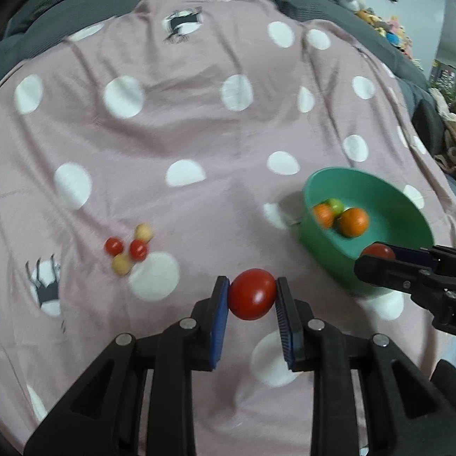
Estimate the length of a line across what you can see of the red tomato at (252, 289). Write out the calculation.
Physical span: about 2.9 cm
Endpoints: (252, 268), (252, 320)
Apparent span = 320 - 268 = 52 px
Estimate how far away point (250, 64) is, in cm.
31.2
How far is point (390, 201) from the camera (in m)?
0.31
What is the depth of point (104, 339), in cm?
17.4
